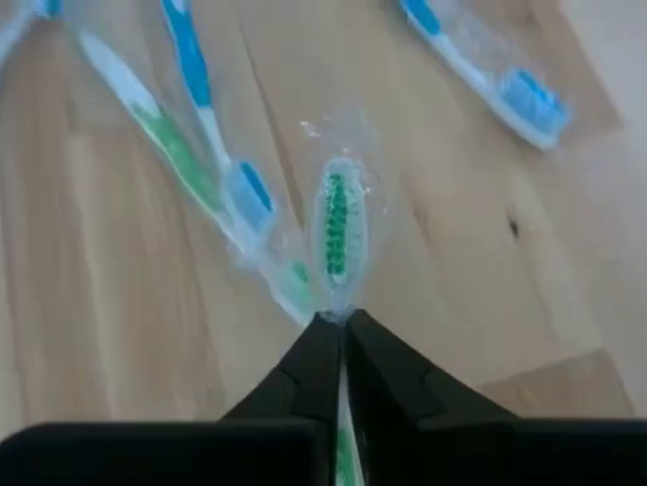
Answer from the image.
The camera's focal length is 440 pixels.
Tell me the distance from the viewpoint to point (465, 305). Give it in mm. 160 millimetres
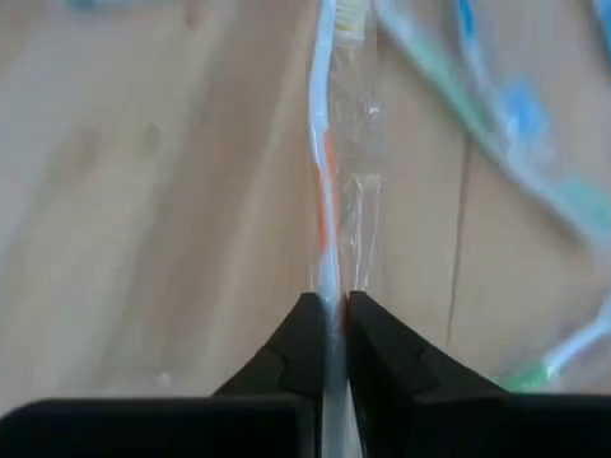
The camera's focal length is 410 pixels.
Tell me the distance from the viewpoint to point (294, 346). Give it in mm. 74 millimetres
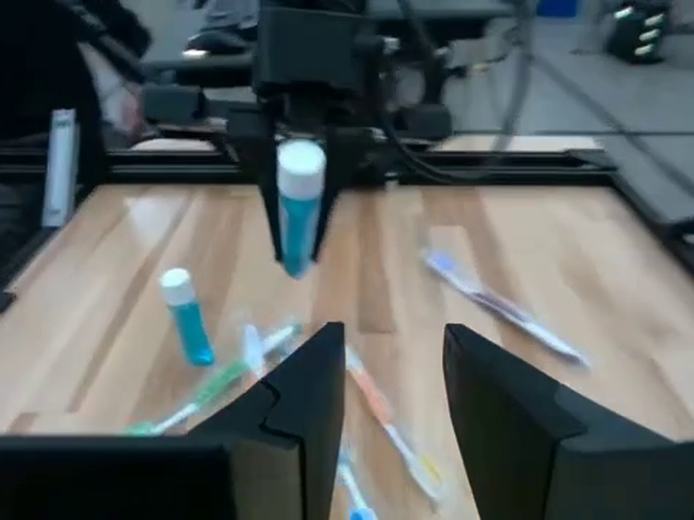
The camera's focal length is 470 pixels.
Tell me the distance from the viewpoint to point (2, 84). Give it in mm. 684 millimetres
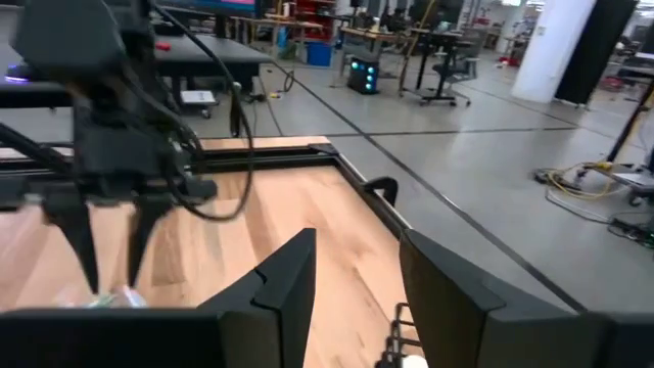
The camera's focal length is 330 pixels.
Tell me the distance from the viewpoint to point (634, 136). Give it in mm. 3019 millimetres
